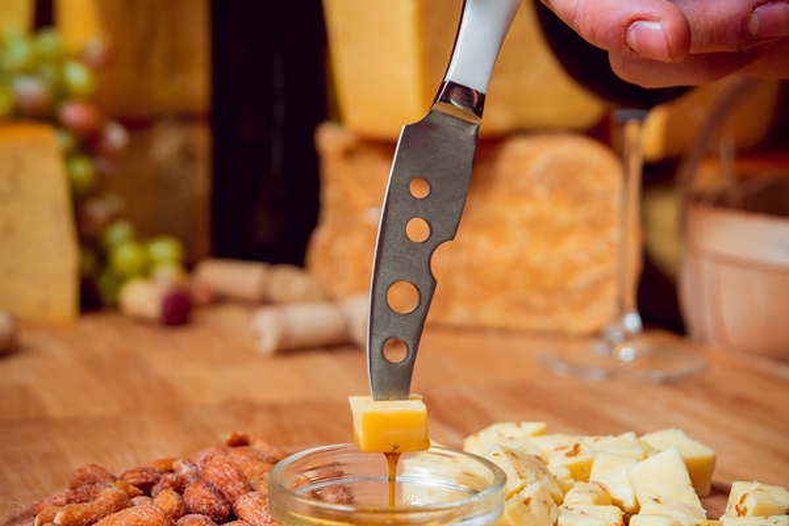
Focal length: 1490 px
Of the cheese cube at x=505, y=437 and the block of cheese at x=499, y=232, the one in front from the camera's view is the cheese cube.
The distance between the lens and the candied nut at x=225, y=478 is 36.3 cm.
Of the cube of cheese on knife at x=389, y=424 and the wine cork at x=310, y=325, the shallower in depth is the cube of cheese on knife.
